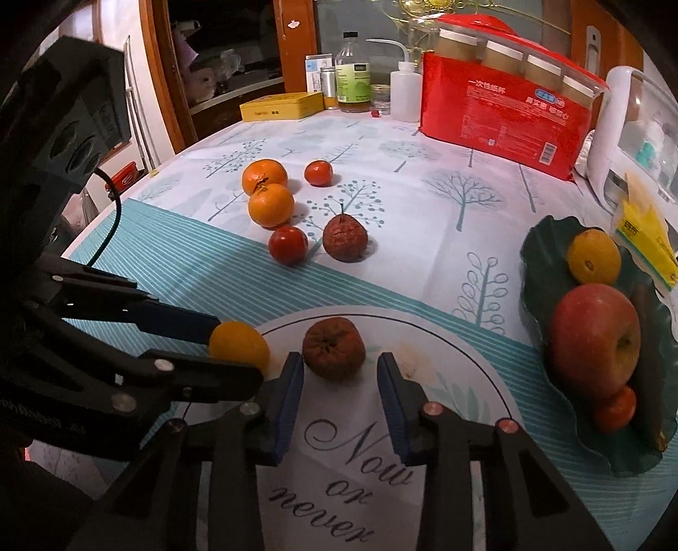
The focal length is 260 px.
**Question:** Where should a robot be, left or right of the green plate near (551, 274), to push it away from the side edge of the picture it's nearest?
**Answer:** Right

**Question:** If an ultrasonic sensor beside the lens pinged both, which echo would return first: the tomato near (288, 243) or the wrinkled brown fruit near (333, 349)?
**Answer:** The wrinkled brown fruit

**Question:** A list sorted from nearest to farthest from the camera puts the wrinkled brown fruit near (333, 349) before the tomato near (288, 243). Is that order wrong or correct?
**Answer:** Correct

